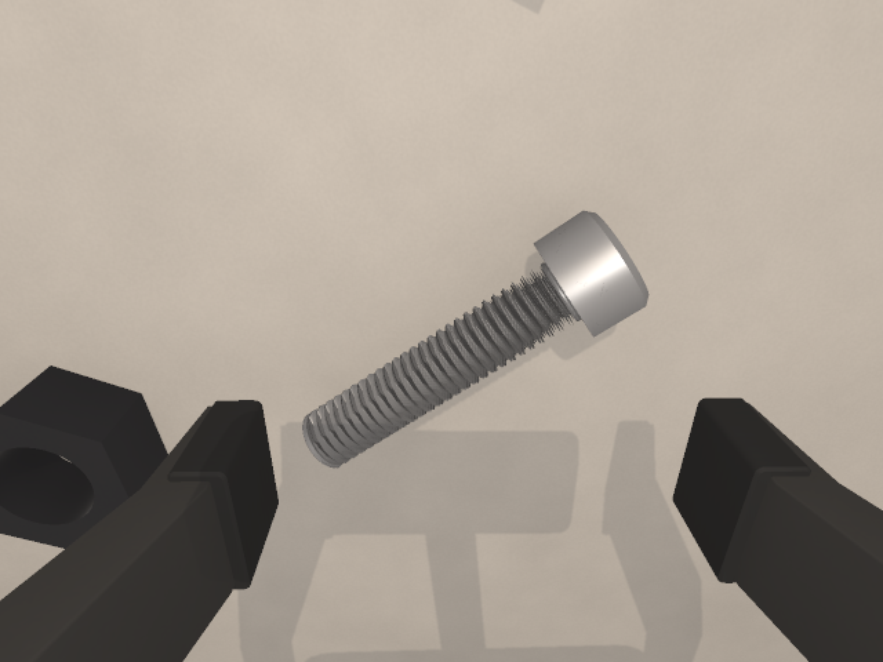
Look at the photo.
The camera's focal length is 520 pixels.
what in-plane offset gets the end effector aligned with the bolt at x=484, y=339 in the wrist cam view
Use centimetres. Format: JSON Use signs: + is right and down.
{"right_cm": 0.3, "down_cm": -1.5}
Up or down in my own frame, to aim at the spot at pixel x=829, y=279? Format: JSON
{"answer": "up"}
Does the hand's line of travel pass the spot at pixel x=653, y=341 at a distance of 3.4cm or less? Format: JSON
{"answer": false}
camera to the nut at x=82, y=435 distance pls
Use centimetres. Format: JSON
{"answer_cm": 12.0}
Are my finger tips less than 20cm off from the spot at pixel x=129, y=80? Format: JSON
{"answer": true}
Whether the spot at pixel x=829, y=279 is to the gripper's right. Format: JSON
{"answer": true}
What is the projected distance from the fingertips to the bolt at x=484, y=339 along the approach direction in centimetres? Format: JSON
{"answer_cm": 2.1}
